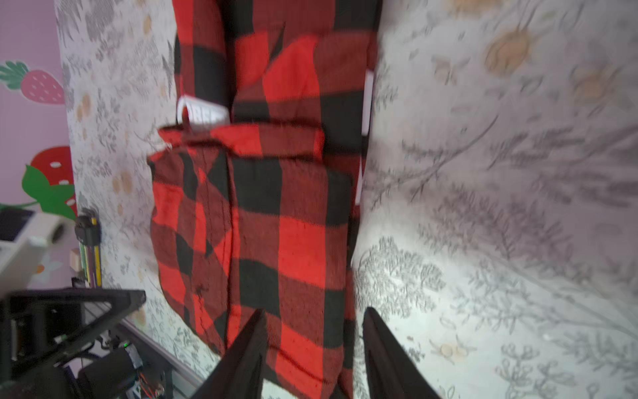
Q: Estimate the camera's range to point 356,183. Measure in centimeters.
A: Approximately 15.3 cm.
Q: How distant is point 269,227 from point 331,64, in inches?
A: Approximately 4.4 in.
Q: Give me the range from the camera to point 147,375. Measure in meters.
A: Approximately 0.345 m.
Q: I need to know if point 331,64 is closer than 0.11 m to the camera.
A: Nope.
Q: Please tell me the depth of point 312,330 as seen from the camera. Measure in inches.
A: Approximately 6.1 in.
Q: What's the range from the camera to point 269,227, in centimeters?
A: Approximately 16.6 cm.
